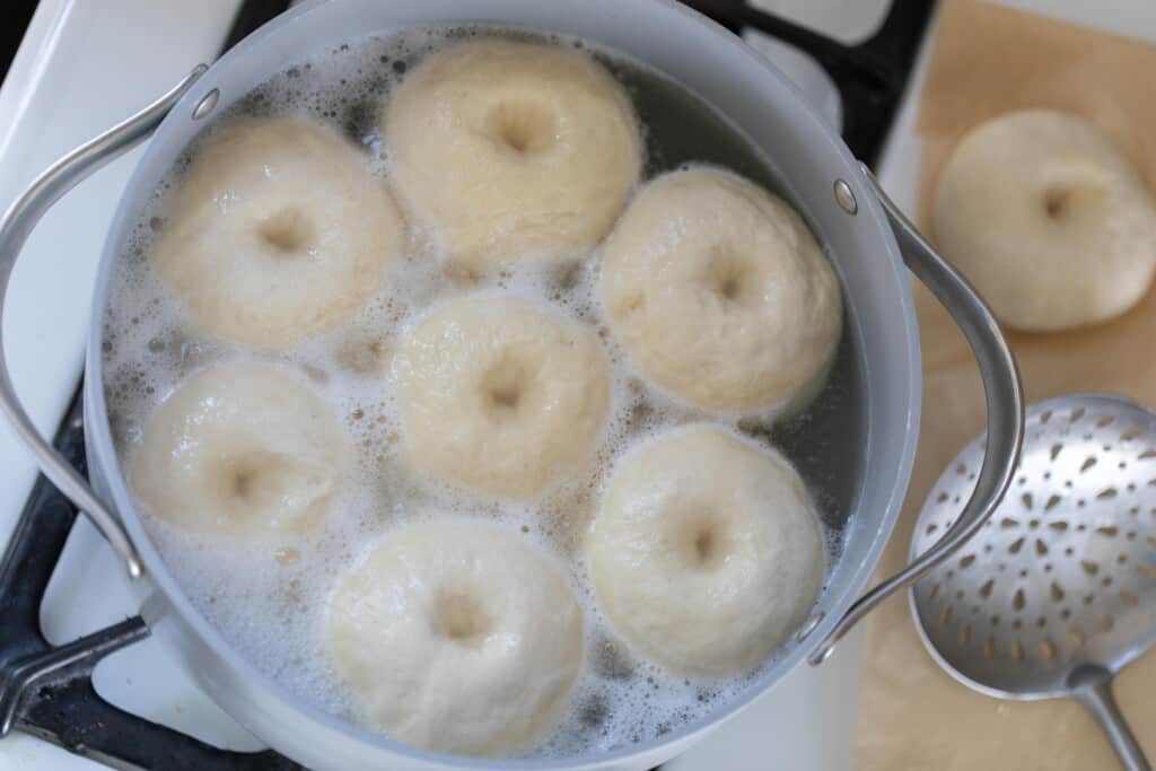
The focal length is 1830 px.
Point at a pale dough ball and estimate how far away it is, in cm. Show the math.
Location: (458, 638)
Opposite edges: (335, 592), (571, 682)
Apparent size = √((571 − 335)² + (682 − 592)²) = 253 px
True size ≈ 9.2 cm
Distance from the camera = focal length × true size ÷ apparent size = 1830 × 9.2 ÷ 253 = 66.5 cm
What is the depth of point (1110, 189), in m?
0.83
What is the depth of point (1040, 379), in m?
0.84
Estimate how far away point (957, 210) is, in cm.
83.3
